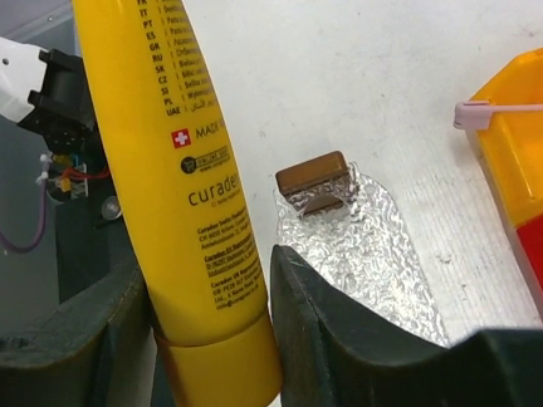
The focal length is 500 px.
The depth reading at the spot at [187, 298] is 0.11 m.
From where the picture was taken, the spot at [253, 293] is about 0.12 m away.
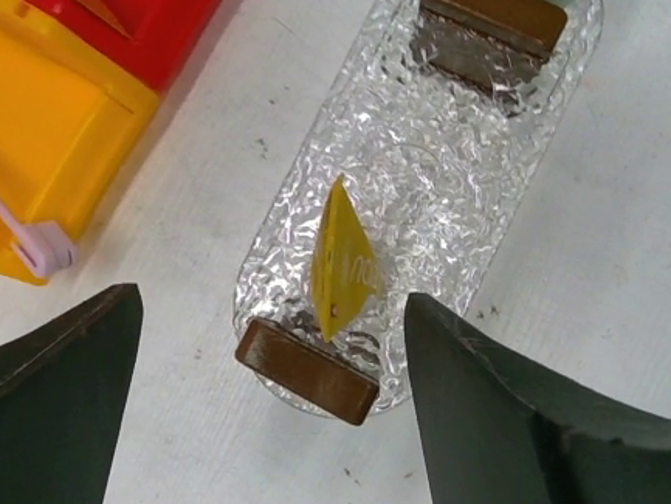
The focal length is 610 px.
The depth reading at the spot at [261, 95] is 0.34 m.
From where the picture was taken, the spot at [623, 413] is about 0.08 m away.
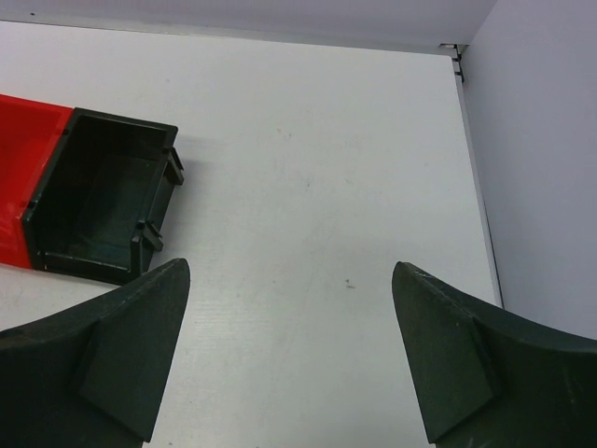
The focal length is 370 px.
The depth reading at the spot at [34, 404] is 0.06 m.
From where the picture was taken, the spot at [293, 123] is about 0.52 m away.
